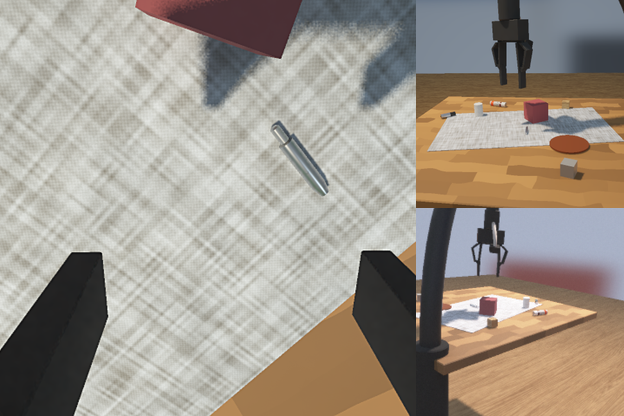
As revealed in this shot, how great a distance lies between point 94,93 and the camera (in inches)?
8.67

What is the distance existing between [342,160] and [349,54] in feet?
0.186

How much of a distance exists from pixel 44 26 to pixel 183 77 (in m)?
0.071

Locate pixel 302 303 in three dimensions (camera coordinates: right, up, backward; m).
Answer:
(0.061, -0.062, -0.274)

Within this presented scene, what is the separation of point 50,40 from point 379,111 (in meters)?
0.175

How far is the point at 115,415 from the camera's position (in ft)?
0.992

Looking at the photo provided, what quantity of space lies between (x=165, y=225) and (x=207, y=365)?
0.108m

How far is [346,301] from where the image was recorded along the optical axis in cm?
27.7

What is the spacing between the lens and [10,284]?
0.852ft

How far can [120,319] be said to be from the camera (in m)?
0.272

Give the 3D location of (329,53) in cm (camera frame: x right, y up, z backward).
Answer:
(6.3, 8.0, -21.7)

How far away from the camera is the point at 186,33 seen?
0.211 m

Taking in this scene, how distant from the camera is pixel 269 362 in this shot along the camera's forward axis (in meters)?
0.291

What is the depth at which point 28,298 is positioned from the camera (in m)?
0.264

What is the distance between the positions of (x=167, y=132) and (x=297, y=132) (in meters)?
0.071

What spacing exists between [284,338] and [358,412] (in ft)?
0.313

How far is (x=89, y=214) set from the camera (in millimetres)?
245

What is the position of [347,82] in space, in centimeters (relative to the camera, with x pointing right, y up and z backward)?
(7.4, 6.7, -22.3)
